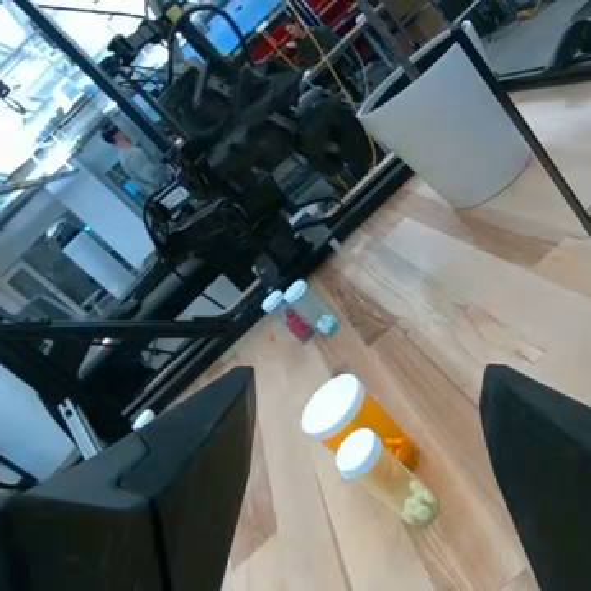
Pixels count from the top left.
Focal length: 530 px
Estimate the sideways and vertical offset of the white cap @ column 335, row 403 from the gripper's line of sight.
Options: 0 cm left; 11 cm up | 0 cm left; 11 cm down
0 cm left; 11 cm down
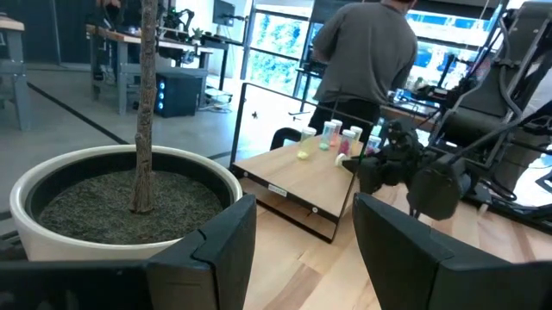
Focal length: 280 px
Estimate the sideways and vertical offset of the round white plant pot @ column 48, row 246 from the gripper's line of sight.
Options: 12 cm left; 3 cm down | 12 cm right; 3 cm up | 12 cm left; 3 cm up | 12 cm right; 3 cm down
12 cm left; 3 cm down
